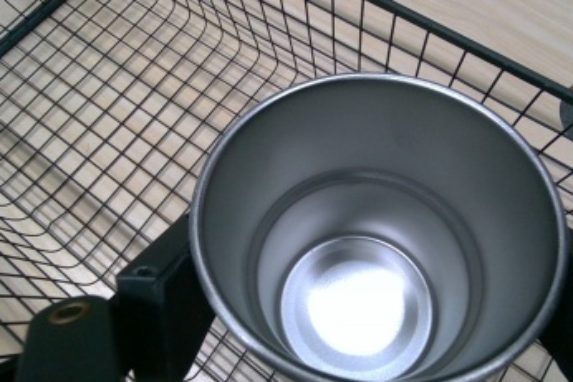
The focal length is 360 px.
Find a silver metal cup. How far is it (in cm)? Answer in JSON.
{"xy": [380, 229], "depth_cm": 11.7}
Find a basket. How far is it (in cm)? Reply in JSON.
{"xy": [120, 81], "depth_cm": 20.0}
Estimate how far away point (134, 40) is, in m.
0.208
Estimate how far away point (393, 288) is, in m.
0.117
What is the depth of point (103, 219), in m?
0.175
